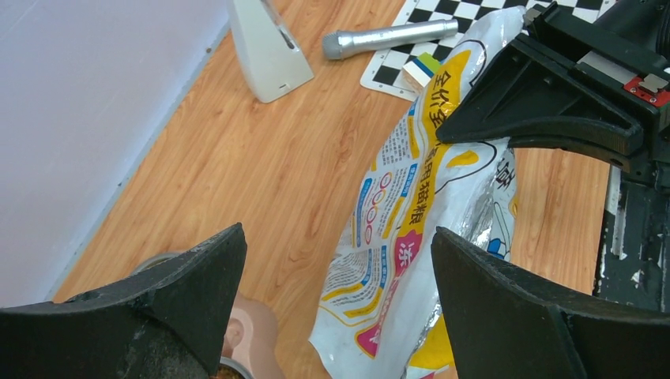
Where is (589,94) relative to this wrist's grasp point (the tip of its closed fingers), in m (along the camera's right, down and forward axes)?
(0.135, -0.070, 0.032)

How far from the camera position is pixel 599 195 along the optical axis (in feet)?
1.478

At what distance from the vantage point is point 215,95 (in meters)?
0.636

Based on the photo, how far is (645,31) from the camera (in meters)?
0.178

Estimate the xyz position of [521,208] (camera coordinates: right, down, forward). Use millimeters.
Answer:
(244, 20, 461)

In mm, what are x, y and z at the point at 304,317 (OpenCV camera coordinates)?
(-48, 165, 451)

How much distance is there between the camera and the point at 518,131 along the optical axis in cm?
21.8

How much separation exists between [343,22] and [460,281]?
65.3 cm

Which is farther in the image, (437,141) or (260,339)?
(260,339)

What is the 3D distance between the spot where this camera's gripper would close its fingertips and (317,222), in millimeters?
355

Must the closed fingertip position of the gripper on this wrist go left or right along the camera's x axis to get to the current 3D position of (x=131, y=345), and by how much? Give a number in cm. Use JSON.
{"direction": "left", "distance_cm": 4.0}

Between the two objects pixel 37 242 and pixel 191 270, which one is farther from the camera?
pixel 37 242

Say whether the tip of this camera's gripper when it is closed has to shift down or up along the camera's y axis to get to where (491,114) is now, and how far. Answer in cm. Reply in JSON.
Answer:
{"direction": "up", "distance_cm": 7.0}

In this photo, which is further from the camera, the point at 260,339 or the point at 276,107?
the point at 276,107

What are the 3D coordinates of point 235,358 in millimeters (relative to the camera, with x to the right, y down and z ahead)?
(-123, 192, 394)

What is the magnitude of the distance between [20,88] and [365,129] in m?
0.468

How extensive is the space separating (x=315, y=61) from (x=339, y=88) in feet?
0.276

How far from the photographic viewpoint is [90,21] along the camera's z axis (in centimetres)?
48.9

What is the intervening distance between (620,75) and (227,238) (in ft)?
0.668

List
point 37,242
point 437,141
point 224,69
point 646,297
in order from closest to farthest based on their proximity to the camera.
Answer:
point 437,141
point 646,297
point 37,242
point 224,69

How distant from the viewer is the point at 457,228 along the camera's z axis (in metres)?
0.201

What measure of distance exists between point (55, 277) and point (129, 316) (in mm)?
632

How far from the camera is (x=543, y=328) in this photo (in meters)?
0.068

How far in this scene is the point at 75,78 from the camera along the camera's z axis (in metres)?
0.491

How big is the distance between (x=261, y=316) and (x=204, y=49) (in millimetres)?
552

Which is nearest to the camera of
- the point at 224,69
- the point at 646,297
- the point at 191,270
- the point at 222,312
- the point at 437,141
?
the point at 191,270

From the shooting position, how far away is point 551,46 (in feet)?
0.701
